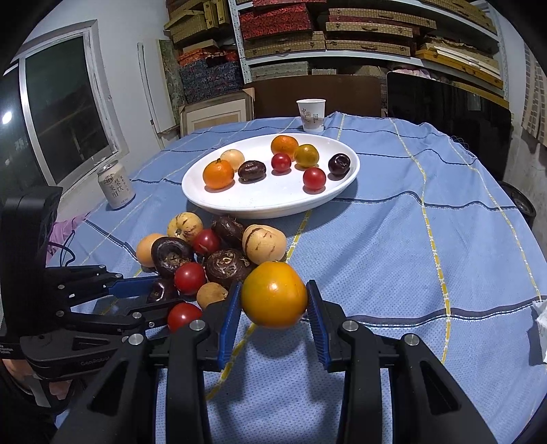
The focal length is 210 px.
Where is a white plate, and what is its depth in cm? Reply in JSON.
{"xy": [276, 196], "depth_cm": 26.4}
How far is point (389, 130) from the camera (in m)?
0.45
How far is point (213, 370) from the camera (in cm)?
6.3
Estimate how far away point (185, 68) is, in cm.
120.9
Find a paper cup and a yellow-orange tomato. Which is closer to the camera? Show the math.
Paper cup: pixel (312, 108), depth ≈ 43.6 cm
Yellow-orange tomato: pixel (274, 296), depth ≈ 10.2 cm
Comparison: 10.2 < 43.6
Closer: yellow-orange tomato
